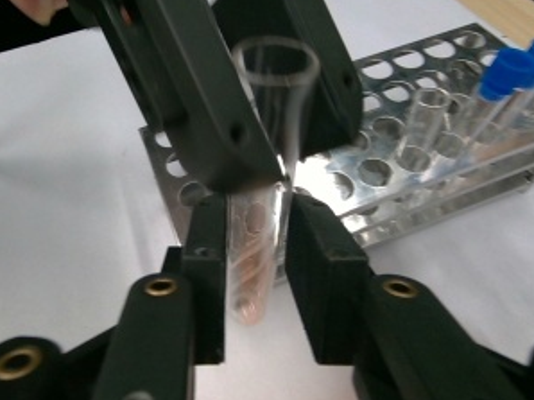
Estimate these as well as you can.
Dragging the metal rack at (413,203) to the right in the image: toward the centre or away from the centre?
away from the centre
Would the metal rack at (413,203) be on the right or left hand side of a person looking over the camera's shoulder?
right
